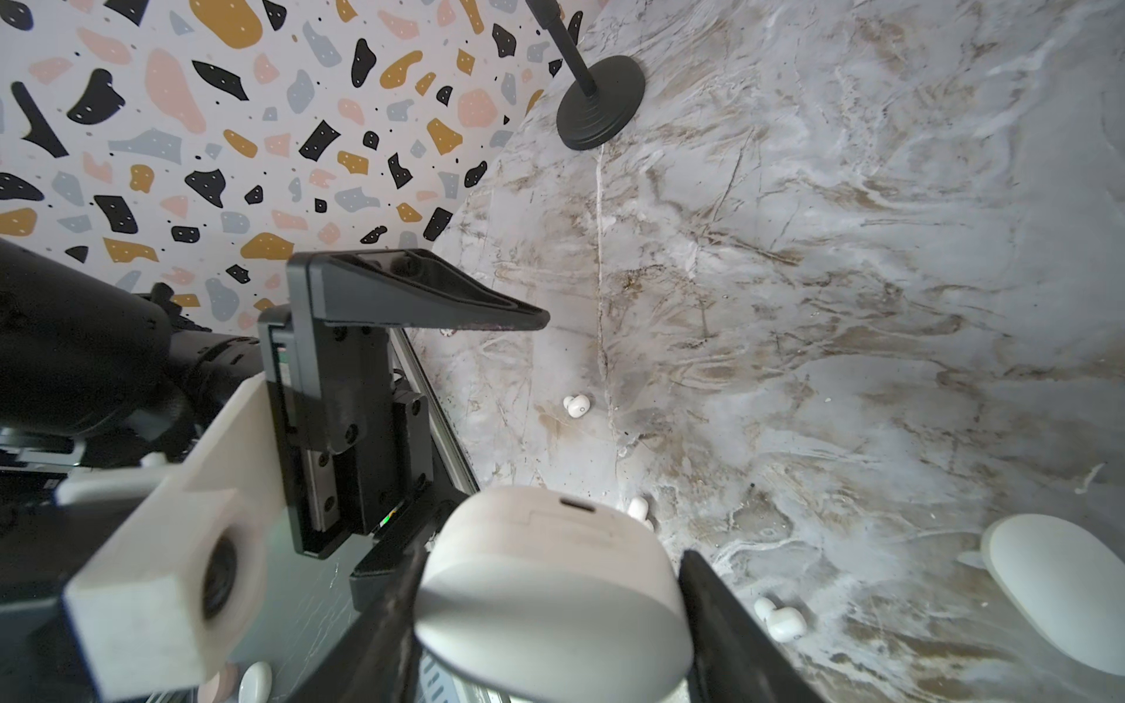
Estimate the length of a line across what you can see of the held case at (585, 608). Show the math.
Real size ≈ 5.6 cm
Edges: (426, 563), (691, 638)
Apparent size = sqrt((691 - 426)^2 + (638 - 563)^2) = 275 px
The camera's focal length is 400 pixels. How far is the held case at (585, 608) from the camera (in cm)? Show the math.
Depth = focal length * real size / apparent size = 400 * 5.6 / 275 = 8.1 cm
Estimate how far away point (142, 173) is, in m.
0.46
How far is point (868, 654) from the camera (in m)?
0.22
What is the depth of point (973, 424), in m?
0.22
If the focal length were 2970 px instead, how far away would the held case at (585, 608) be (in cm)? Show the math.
Depth = focal length * real size / apparent size = 2970 * 5.6 / 275 = 60.5 cm
